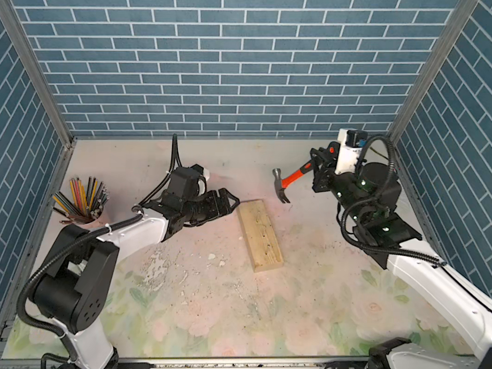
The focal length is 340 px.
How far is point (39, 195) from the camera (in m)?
1.091
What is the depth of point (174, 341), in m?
0.808
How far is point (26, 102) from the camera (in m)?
1.025
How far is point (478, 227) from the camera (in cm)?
87.0
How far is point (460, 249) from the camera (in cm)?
93.7
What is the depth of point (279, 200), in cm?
91.9
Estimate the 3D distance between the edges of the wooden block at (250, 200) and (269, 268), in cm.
20.5
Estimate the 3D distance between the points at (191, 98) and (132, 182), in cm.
33.9
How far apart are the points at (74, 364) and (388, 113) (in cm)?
118.8
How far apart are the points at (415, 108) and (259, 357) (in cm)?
92.6
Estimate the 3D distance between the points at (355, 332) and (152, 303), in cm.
50.0
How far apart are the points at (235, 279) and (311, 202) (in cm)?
35.3
